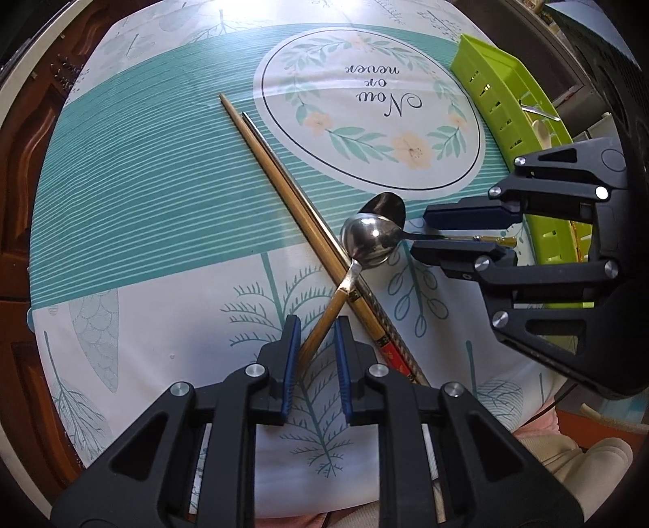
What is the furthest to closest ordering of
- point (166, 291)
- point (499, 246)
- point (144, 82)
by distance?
point (144, 82), point (166, 291), point (499, 246)

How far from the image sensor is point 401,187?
5.91 inches

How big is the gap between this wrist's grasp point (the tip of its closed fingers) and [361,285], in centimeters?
3.0

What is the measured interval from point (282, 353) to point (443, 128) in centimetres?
19.6

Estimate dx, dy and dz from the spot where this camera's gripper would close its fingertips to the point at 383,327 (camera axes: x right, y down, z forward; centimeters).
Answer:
(3.6, 0.5, -0.2)

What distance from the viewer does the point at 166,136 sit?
0.454ft

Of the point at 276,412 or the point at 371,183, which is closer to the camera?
the point at 276,412

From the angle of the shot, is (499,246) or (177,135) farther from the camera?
(177,135)

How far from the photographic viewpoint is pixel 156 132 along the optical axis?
0.138 m

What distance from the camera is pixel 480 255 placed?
0.316ft

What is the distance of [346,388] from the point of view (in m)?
0.074

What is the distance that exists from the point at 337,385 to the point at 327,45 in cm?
26.8

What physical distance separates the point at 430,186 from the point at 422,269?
5.8cm

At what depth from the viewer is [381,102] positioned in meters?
0.161

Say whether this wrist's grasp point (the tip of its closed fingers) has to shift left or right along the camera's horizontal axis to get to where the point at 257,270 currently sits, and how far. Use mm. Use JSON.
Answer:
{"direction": "left", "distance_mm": 32}

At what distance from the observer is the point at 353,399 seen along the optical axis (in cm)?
6.8

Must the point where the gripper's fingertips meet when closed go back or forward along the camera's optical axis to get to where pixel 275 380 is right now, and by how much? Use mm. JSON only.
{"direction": "back", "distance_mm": 56}

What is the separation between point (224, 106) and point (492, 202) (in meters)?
0.180

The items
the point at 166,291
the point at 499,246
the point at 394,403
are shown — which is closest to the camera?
the point at 394,403

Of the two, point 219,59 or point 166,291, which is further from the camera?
point 219,59

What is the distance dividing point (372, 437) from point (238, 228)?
149 mm

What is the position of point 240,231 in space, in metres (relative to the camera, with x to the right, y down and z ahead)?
(-0.043, -0.013, 0.134)

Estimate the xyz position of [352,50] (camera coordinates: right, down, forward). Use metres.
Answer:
(0.031, -0.189, 0.172)

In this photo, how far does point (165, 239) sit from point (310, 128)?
11.5 centimetres

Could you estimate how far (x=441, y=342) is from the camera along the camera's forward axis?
0.447 ft

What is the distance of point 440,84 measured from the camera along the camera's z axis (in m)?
0.177

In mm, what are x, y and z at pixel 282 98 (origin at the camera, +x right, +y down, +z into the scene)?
(-25, -112, 152)
